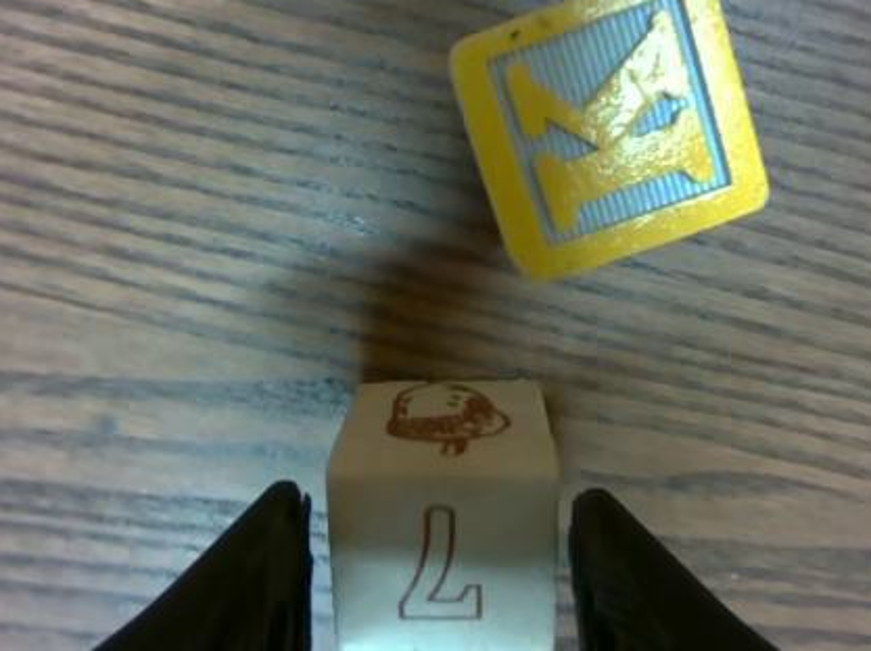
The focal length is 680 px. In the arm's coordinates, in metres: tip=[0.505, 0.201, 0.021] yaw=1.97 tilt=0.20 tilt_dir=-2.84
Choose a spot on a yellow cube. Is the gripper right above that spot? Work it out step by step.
Yellow cube: at (596, 84)
Where the gripper would land: (456, 521)
Gap right in the image ≈ 0.015 m
Gap up in the image ≈ 0.059 m
Image right, in the arm's axes = (cos(yaw), sin(yaw)) = (cos(1.97), sin(1.97)) = (-0.389, 0.921)
Image up, in the arm's axes = (-sin(yaw), cos(yaw)) = (-0.921, -0.389)
Move = gap right × image right + gap up × image up = 0.015 × (-0.389, 0.921) + 0.059 × (-0.921, -0.389) = (-0.060, -0.009) m
Goal = tip + move = (0.505, 0.201) + (-0.060, -0.009) = (0.445, 0.192) m
Length of the move = √((-0.060)² + (-0.009)²) = 0.061 m
Lined up (within 0.02 m)? 0.061 ≥ 0.02, so no
